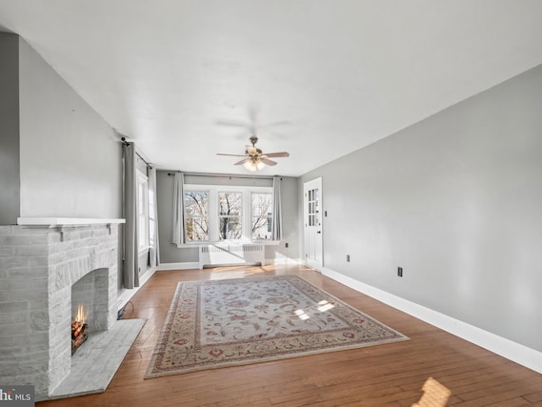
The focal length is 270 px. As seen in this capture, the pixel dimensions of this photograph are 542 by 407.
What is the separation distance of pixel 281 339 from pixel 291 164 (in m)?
3.80

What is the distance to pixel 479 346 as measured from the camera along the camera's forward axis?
2.59 m

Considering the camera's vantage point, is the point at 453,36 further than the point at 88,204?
No

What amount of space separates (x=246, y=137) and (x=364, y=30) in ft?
7.93

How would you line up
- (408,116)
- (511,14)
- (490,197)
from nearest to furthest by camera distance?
(511,14)
(490,197)
(408,116)

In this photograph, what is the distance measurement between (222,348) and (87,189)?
2171 mm

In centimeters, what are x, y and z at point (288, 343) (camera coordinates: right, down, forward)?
(17, 140, 272)

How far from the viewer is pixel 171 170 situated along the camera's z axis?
21.5 feet

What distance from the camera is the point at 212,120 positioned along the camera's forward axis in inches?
129

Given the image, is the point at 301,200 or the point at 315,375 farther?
the point at 301,200

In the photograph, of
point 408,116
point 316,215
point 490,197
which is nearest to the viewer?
point 490,197

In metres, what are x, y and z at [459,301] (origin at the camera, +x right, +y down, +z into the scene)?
(1.97, 1.03, 2.82)

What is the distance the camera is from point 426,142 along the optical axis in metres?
3.29

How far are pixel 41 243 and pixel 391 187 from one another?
3.91 meters

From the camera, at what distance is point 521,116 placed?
231 centimetres

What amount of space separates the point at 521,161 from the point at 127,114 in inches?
156

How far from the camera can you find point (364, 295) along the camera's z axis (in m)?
4.29

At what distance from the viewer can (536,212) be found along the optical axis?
2.20 meters

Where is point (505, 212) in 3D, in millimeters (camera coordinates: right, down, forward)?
(2104, 77, 2416)

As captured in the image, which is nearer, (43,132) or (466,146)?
(43,132)

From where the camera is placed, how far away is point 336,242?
5433 millimetres

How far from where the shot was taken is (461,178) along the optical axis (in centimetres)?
283

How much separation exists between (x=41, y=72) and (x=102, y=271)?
1959 mm
